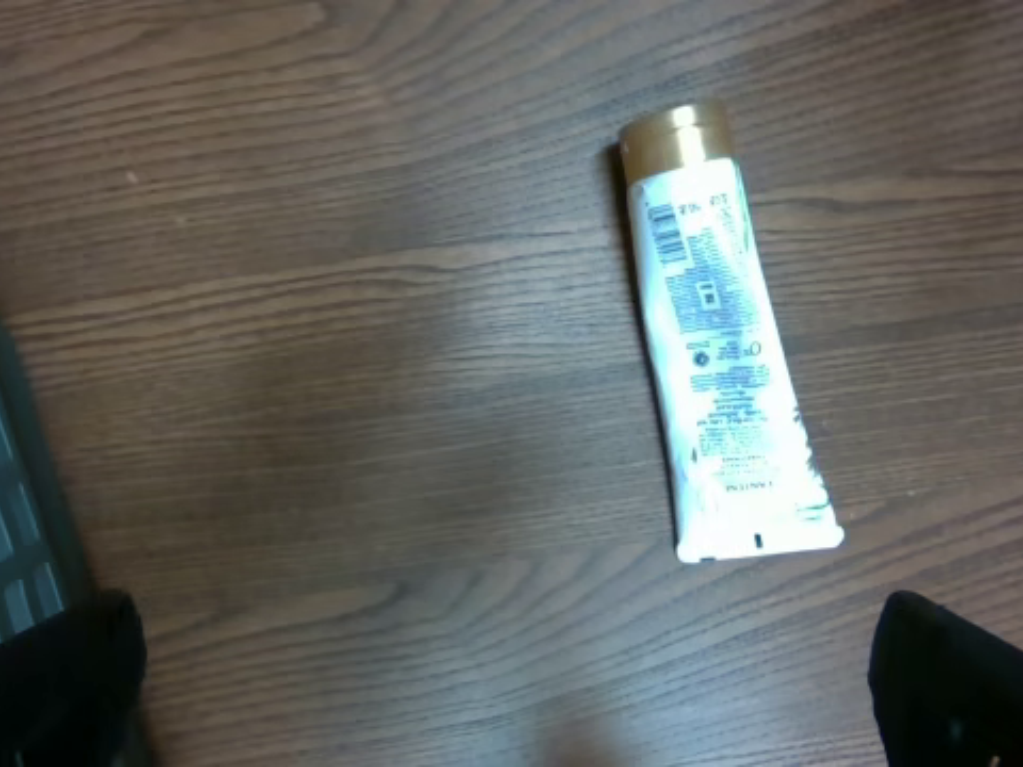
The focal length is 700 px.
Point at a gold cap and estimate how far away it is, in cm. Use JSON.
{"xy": [674, 139], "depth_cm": 29.3}
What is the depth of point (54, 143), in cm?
32.8
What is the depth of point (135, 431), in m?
0.34
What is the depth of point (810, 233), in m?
0.34
